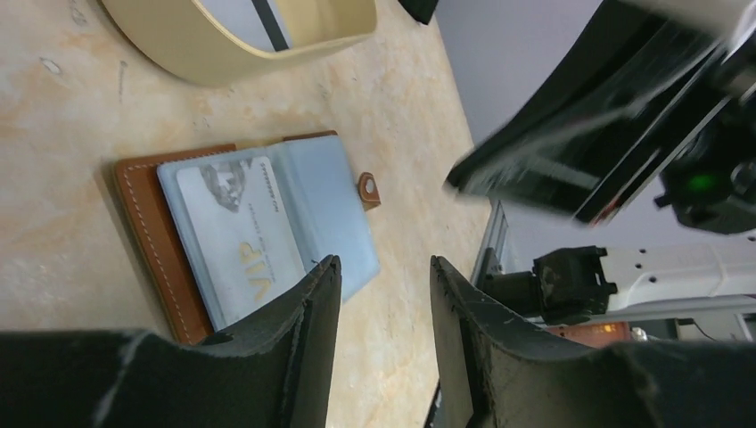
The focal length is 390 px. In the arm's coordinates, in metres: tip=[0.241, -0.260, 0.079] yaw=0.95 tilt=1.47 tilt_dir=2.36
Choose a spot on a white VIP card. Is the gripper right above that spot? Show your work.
White VIP card: at (229, 189)
Spot straight below the gripper: (256, 293)
Offset right in the image ≈ -0.037 m
Offset up in the image ≈ 0.034 m
Image right, in the arm's axes = (cos(yaw), sin(yaw)) = (cos(0.95), sin(0.95)) = (0.582, 0.813)
Image up, in the arm's axes = (-sin(yaw), cos(yaw)) = (-0.813, 0.582)
Move = offset right × image right + offset up × image up = -0.037 × (0.582, 0.813) + 0.034 × (-0.813, 0.582) = (-0.049, -0.010) m
New position = tip + move = (0.241, -0.260) + (-0.049, -0.010) = (0.192, -0.270) m
Distance to move = √((-0.049)² + (-0.010)²) = 0.050 m
Lined up (within 0.02 m)? 0.050 ≥ 0.02, so no
